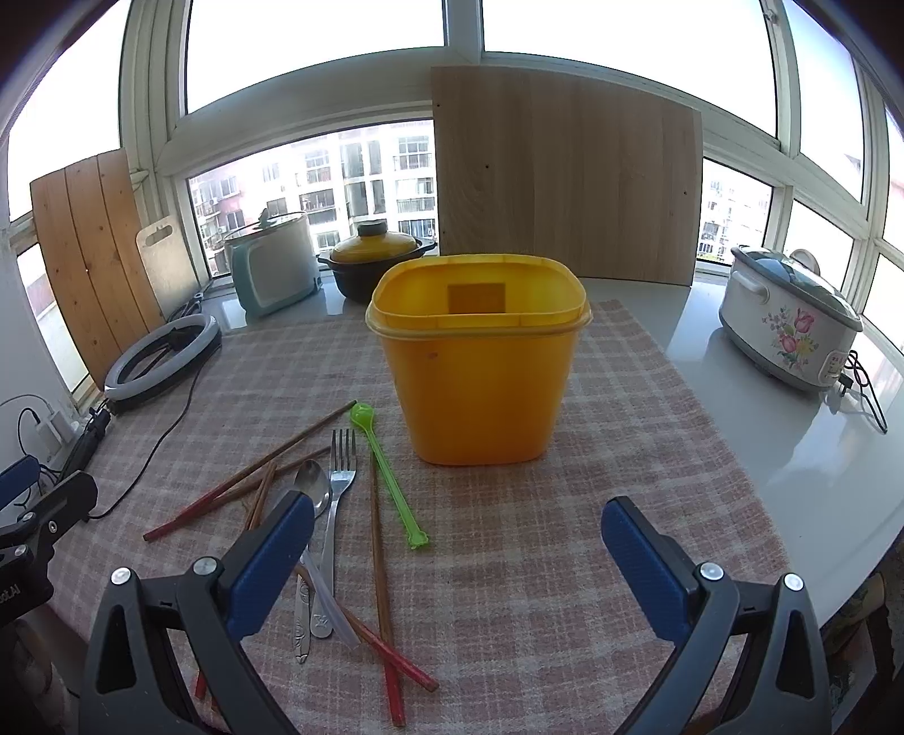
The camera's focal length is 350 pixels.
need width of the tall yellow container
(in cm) 12.0cm
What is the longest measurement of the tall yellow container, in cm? 17.4cm
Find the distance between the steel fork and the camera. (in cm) 27.0cm
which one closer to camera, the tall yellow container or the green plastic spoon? the tall yellow container
